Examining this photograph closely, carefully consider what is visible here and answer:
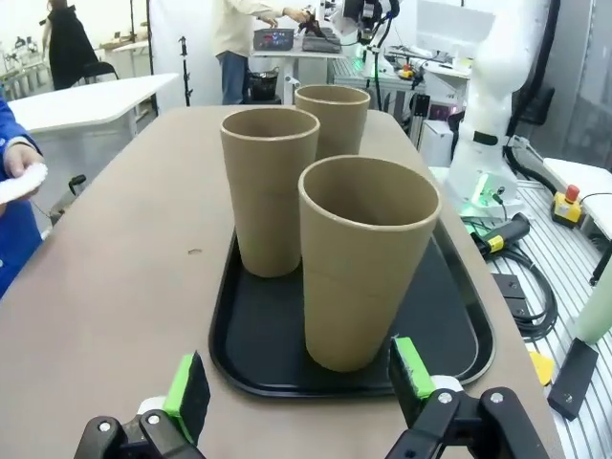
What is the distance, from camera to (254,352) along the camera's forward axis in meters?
0.287

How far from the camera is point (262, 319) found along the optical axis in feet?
1.037

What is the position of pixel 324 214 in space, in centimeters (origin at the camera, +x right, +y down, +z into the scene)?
(1.2, -1.1, 17.9)

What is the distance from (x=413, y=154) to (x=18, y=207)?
0.741 metres

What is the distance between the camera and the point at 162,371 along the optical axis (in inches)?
10.51

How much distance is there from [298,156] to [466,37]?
7.095ft

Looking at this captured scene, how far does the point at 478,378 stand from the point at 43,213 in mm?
2182

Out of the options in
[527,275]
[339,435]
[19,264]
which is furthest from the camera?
[527,275]

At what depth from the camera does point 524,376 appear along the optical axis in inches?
10.33

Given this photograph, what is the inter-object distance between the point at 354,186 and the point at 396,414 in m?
0.182

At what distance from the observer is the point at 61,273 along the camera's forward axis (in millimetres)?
350

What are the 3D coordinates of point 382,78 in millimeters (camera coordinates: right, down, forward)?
(492, -940, 1898)

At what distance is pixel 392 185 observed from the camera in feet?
0.776

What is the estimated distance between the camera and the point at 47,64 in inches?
111.35

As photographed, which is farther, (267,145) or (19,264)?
(19,264)

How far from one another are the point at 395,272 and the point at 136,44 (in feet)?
12.251

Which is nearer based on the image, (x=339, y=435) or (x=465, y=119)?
(x=339, y=435)

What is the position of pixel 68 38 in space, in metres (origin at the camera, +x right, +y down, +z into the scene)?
(-2.323, -1.970, 2.501)

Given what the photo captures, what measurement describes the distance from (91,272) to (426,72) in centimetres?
251.4

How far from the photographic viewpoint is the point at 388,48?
2.395 m

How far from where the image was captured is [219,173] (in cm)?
54.7

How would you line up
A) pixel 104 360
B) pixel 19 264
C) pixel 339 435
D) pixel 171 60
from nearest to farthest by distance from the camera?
pixel 339 435 < pixel 104 360 < pixel 19 264 < pixel 171 60

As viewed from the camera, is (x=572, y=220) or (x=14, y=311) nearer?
(x=14, y=311)
